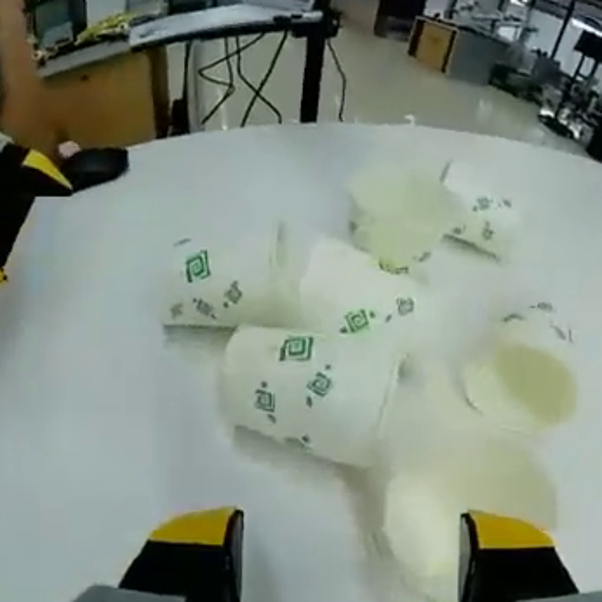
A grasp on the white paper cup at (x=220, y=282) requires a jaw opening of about 5cm.
